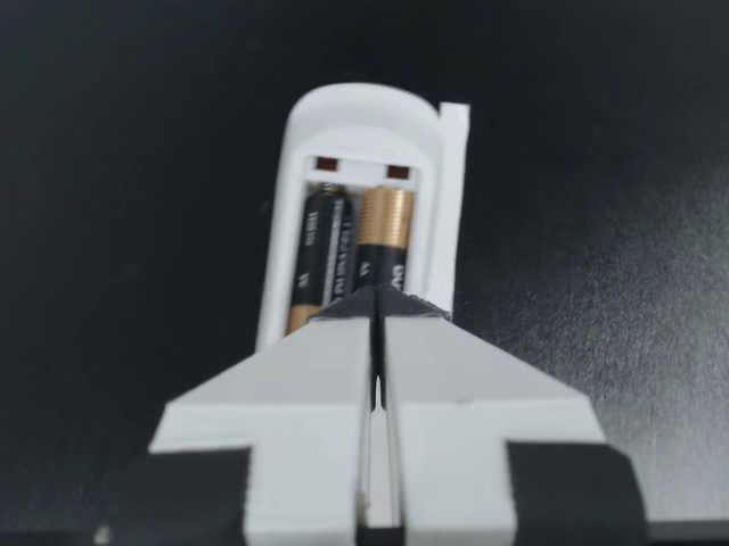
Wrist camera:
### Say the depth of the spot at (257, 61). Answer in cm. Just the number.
23.1

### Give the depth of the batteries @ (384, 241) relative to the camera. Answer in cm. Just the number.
19.3

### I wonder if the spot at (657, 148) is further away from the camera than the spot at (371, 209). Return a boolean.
True

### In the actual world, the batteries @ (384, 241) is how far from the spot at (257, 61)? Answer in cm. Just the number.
8.1

